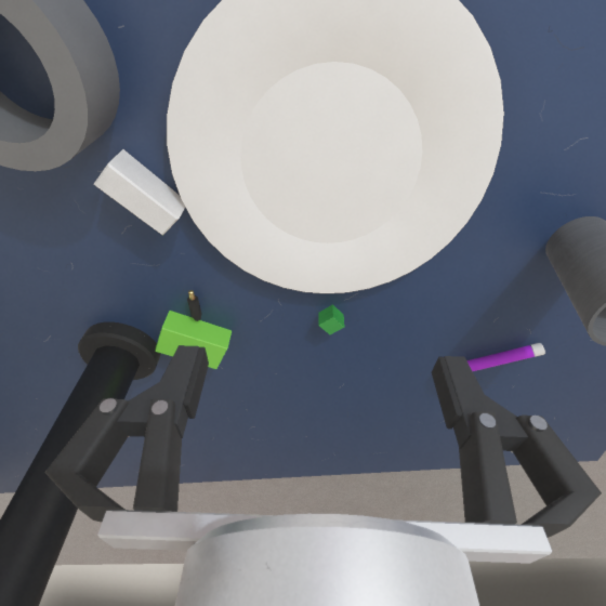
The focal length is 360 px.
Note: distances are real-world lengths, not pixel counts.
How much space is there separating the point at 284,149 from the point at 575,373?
45.1 centimetres

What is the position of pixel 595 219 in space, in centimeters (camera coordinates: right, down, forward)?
(24.4, -7.0, 30.0)

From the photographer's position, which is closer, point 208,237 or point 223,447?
point 208,237

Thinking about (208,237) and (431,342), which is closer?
(208,237)

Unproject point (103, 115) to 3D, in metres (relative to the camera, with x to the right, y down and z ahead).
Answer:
(-0.133, -0.125, 0.239)

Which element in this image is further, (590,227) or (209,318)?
(209,318)

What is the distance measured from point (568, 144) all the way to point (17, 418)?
2.585 ft

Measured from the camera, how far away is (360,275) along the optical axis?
1.117 ft

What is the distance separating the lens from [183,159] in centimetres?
26.9

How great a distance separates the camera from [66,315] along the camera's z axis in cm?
41.0

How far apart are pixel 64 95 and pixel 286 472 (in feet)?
2.186

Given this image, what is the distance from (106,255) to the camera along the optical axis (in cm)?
35.0

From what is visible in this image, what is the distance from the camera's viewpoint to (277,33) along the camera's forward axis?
217 millimetres

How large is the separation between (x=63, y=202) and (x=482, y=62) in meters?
0.337

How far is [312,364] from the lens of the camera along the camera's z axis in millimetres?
457

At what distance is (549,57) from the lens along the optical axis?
0.231 m

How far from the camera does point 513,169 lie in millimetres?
280
